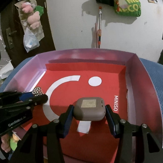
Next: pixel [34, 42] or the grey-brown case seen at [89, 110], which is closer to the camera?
The grey-brown case seen at [89, 110].

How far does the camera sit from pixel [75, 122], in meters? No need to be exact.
0.13m.

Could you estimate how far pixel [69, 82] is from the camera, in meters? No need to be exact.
0.20m.

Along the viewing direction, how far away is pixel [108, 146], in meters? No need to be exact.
0.08m.

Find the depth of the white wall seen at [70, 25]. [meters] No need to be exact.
0.90m.

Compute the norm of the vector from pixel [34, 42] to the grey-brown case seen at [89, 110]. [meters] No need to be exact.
0.95m.

